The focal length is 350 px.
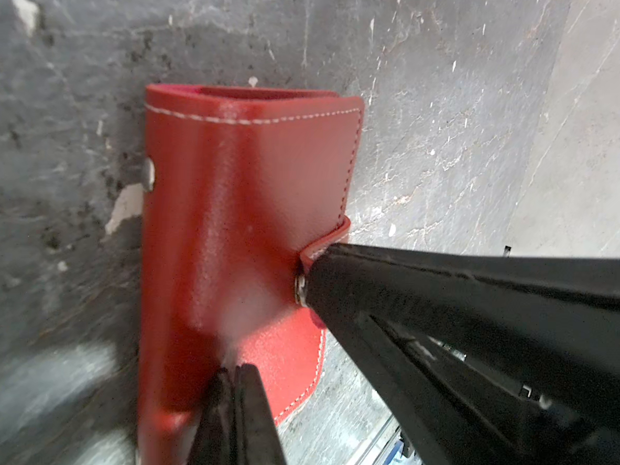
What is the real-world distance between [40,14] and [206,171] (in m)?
0.038

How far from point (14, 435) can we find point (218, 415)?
42 millimetres

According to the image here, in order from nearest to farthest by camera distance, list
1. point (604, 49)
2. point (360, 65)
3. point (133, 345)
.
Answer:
point (133, 345) < point (360, 65) < point (604, 49)

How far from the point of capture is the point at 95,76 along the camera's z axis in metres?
0.058

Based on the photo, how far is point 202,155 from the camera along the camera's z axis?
0.064m

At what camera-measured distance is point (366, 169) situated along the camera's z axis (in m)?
0.163

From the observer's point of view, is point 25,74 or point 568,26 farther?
point 568,26

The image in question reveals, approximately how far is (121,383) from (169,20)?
0.267 feet

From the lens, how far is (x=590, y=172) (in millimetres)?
595

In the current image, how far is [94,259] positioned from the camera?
2.70 inches

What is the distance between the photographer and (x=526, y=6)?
1.065ft

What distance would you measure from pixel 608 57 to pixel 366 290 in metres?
0.647

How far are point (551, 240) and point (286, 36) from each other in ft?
2.165

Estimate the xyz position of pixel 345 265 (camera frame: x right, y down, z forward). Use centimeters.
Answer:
(0.8, 0.7, 9.2)

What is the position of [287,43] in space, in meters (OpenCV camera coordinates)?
(-0.007, -0.052, 0.099)

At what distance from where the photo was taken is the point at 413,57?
170 mm

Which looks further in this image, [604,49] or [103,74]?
[604,49]

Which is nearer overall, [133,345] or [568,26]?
[133,345]

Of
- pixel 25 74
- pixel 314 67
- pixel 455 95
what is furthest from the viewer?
pixel 455 95

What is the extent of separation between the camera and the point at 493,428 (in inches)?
3.88

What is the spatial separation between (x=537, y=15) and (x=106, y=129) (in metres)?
0.432

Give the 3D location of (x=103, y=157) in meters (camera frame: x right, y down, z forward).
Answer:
(-0.042, -0.014, 0.064)

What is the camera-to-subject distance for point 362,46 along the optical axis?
0.132m
